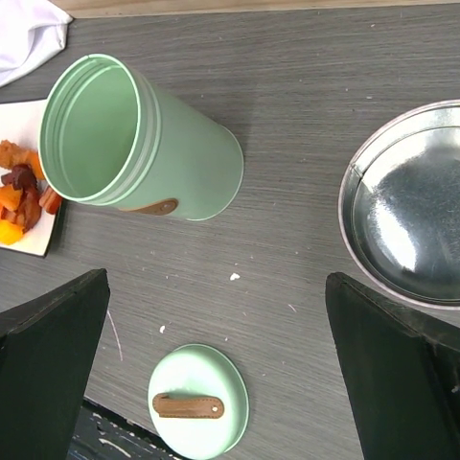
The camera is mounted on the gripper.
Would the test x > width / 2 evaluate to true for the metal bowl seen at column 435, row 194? Yes.
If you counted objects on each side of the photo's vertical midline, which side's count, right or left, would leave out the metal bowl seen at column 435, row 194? Left.
